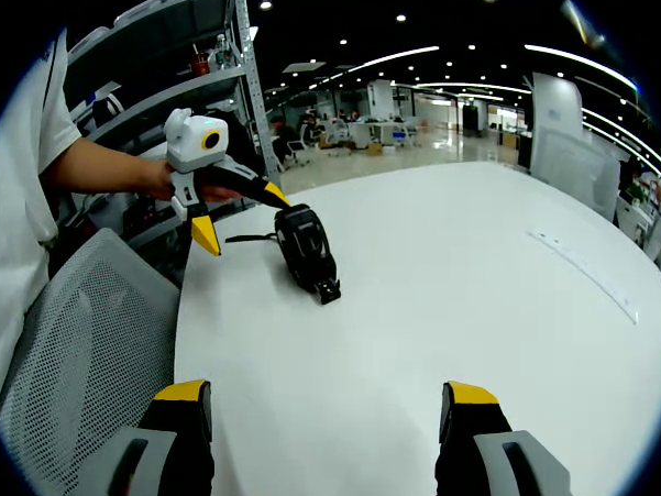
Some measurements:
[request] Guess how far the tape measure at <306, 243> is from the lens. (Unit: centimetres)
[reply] 25.6 cm
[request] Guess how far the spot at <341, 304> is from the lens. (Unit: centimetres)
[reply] 24.6 cm
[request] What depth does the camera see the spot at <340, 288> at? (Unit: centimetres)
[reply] 26.9 cm
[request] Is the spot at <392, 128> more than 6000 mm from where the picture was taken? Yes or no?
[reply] no
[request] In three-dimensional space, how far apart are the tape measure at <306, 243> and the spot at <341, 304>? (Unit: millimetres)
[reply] 76 mm
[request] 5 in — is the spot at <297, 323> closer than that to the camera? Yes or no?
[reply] no
